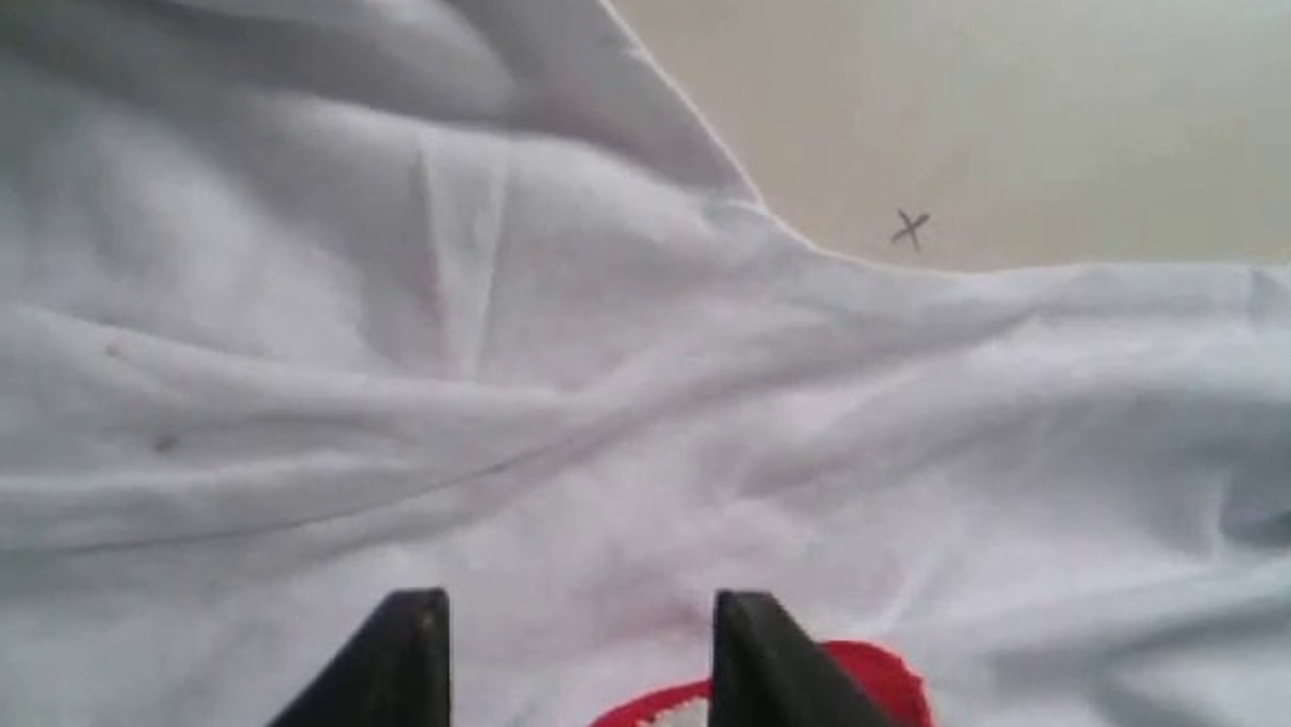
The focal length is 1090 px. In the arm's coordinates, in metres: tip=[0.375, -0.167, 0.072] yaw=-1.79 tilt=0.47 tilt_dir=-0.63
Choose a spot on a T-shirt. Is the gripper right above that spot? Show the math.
T-shirt: pixel (324, 273)
Spot straight below the gripper: (488, 575)
Error right in the image ≈ -0.032 m
Error up in the image ≈ 0.058 m
Image right, in the arm's axes = (cos(yaw), sin(yaw)) = (cos(-1.79), sin(-1.79)) = (-0.217, -0.976)
Image up, in the arm's axes = (-sin(yaw), cos(yaw)) = (0.976, -0.217)
Move = error right × image right + error up × image up = -0.032 × (-0.217, -0.976) + 0.058 × (0.976, -0.217) = (0.064, 0.019) m
Goal = tip + move = (0.375, -0.167) + (0.064, 0.019) = (0.439, -0.148) m
Distance to move = √(0.064² + 0.019²) = 0.067 m
Lined up (within 0.02 m)? 0.067 ≥ 0.02, so no
